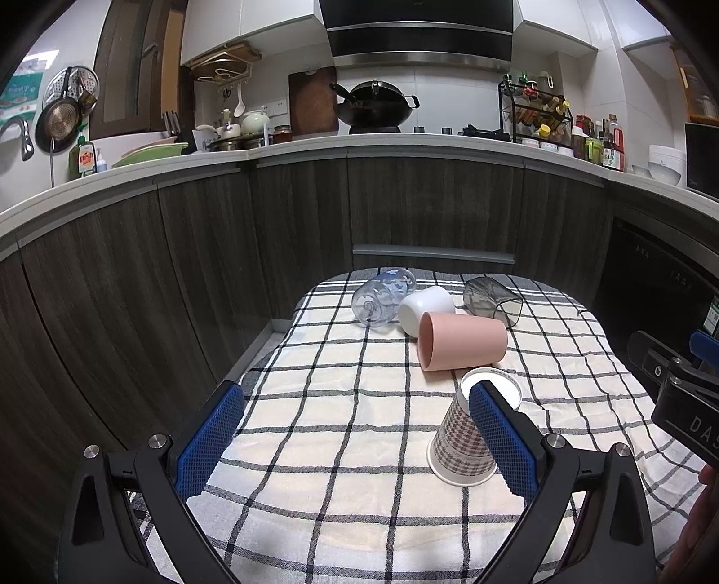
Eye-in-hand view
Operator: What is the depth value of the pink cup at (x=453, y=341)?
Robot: 302 millimeters.
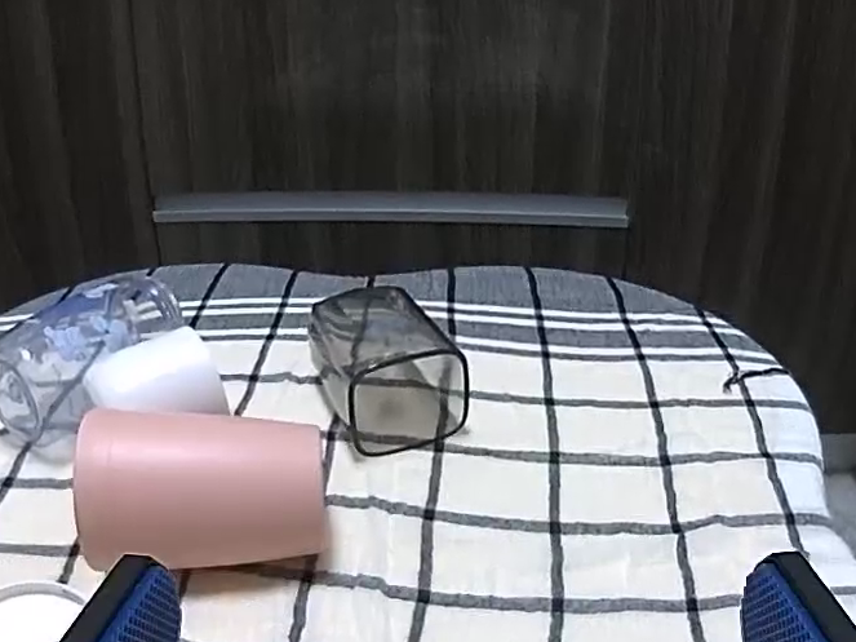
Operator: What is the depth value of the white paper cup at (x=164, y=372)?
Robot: 379 millimeters.
